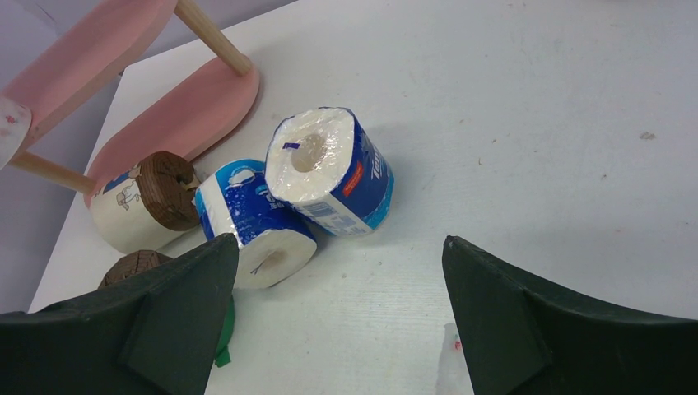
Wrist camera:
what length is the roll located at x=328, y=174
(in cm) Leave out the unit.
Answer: 14.3
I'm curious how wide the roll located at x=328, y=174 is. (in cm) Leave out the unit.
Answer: 9.9
